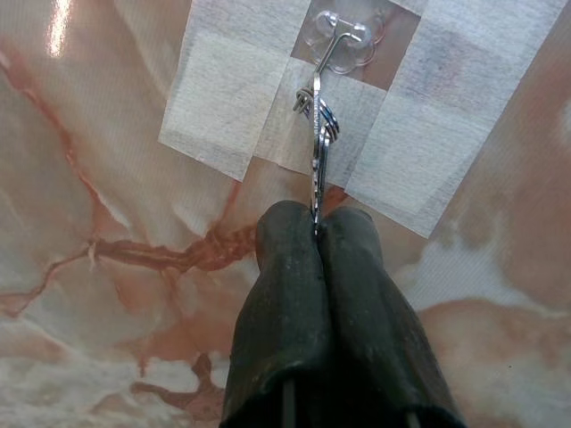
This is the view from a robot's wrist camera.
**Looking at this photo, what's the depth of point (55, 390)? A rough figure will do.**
191 millimeters

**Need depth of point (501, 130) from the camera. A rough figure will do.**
107 millimeters

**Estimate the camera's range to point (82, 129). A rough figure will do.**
127 millimeters

